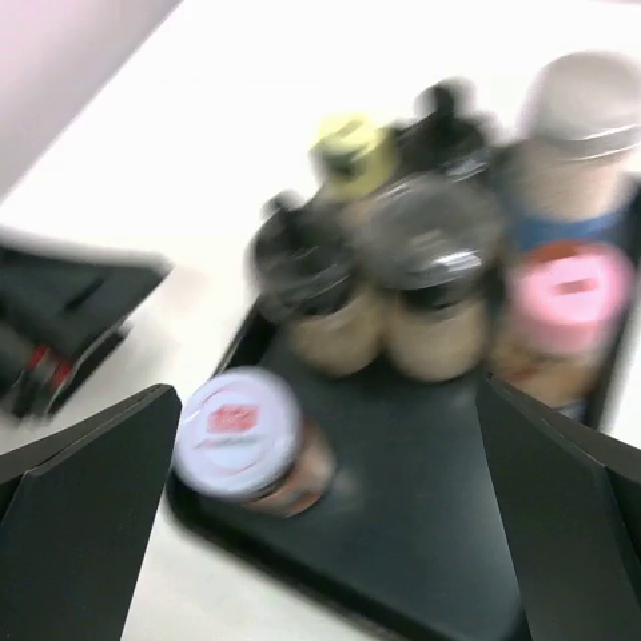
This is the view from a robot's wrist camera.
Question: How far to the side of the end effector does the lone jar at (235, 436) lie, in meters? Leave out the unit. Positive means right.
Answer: -0.048

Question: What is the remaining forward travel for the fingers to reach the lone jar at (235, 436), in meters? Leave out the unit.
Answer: 0.044

